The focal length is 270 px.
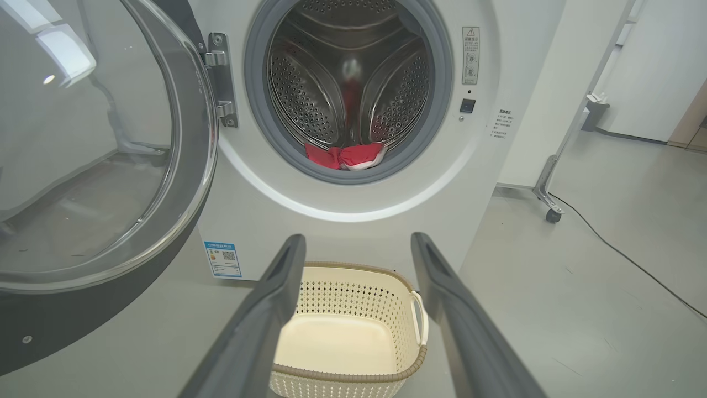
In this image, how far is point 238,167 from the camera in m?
0.466

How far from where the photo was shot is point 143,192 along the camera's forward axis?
0.301 meters

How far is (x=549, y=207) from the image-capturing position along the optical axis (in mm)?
1066

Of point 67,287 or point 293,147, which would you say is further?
point 293,147

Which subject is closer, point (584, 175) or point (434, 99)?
point (434, 99)

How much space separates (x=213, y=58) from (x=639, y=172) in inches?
99.28

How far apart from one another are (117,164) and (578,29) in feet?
4.029

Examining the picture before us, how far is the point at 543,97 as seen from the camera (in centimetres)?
95.1

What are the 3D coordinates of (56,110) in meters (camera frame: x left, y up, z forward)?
(0.239, 0.072, 0.206)

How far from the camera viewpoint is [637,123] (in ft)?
8.070

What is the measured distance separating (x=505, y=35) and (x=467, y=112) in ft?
0.375

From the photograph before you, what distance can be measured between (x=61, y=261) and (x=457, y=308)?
32.7cm

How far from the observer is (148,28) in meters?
0.234

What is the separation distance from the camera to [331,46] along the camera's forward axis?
627 millimetres

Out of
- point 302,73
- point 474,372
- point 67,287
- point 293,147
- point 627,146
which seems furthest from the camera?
point 627,146

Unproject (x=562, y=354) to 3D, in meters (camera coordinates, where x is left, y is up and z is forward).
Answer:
(-0.453, -0.335, 0.567)

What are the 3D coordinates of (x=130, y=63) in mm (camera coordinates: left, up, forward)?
(208, 128, 244)

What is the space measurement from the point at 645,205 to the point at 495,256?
113.5cm

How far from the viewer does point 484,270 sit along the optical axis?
0.772 meters

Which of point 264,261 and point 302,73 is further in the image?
point 302,73

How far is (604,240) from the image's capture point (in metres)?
0.981

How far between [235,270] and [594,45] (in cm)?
127.6

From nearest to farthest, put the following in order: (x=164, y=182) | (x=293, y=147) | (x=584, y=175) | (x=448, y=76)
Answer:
(x=164, y=182)
(x=448, y=76)
(x=293, y=147)
(x=584, y=175)
